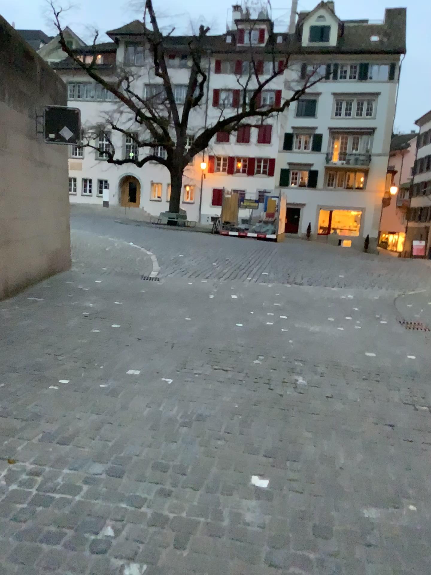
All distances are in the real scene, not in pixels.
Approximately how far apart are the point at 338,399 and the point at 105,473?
2083 mm

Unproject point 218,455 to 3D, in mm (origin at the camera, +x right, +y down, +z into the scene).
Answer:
(18, 984, 2670)

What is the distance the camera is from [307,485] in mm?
2475

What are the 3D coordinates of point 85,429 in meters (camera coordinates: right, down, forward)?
(-0.77, 0.88, 2.81)

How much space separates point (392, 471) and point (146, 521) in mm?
1485

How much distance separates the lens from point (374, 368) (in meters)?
4.71

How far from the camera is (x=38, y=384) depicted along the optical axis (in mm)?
3445

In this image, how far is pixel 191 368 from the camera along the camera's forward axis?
164 inches

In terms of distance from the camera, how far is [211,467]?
2.54m

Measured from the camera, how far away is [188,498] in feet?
7.37

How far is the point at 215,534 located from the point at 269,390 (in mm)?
1861

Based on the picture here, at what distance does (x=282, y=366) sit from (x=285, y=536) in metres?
2.49

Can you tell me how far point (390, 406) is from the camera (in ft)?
12.3

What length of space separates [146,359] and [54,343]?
904mm

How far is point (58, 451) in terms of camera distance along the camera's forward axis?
8.26 feet

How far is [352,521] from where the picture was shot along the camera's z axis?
7.26ft

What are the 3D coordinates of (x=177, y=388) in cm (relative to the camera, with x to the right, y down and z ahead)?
(-29, 83, 365)
